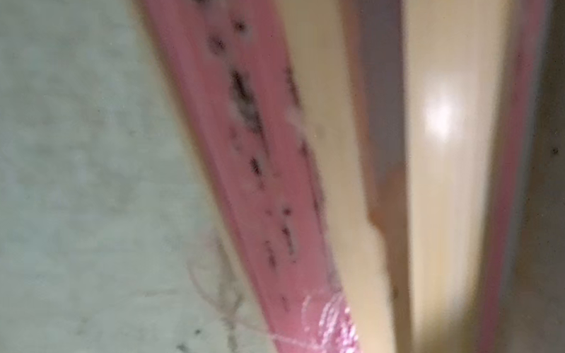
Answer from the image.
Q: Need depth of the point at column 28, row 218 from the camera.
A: approx. 11.6 cm
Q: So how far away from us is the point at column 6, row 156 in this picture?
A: approx. 10.8 cm
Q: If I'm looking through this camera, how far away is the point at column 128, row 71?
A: approx. 9.1 cm
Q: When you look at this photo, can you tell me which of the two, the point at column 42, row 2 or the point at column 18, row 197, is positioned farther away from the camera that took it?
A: the point at column 18, row 197
